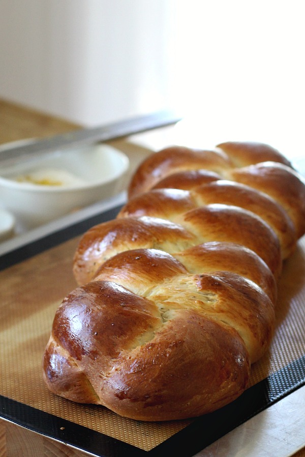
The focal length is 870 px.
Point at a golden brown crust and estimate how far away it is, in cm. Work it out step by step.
Position in the image: (150, 354)
Edge pixels: (56, 322), (245, 386)
Size in pixels = √((245 - 56)² + (386 - 322)²) = 200 px
Actual size ≈ 12.5 cm
Distance = focal length · actual size / size in pixels = 870 · 12.5 / 200 = 54.4 cm
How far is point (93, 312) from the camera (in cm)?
55.4
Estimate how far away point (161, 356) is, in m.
0.533
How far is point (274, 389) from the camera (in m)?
0.603
